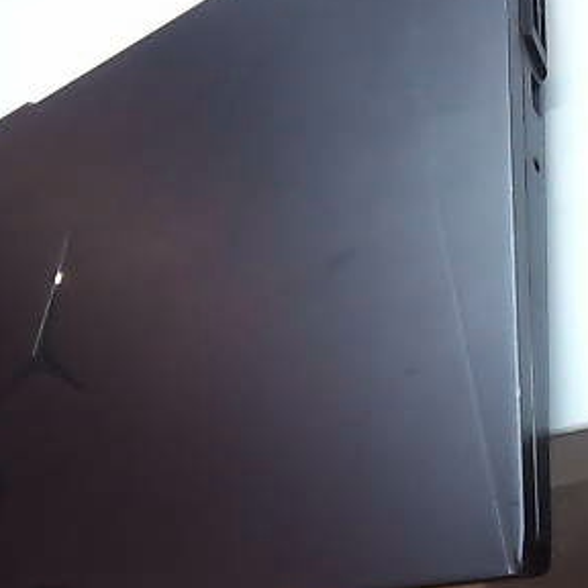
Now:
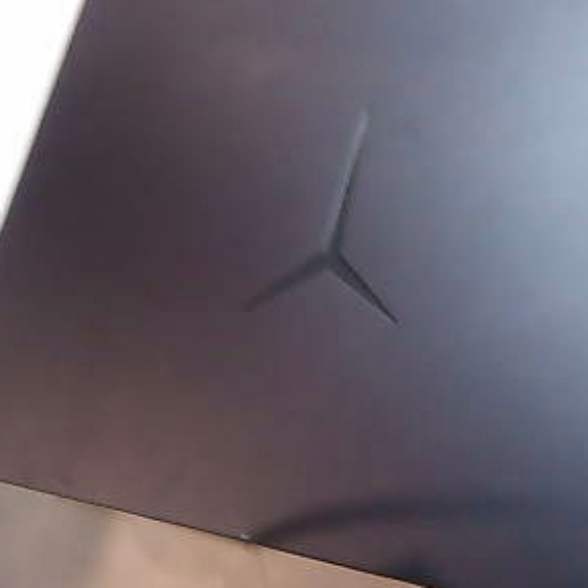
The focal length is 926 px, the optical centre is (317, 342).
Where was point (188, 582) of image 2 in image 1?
out of view
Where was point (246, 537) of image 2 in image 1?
out of view
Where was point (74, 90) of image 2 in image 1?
out of view
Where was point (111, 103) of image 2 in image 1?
out of view
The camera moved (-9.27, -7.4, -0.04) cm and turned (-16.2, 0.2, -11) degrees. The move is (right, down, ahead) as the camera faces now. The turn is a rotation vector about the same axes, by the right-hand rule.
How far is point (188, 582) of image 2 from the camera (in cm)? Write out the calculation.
Same point in image 1: out of view, so can't triangulate
Depth ≈ 126.6 cm
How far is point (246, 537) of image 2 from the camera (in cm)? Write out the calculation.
Same point in image 1: out of view, so can't triangulate
Depth ≈ 28.6 cm
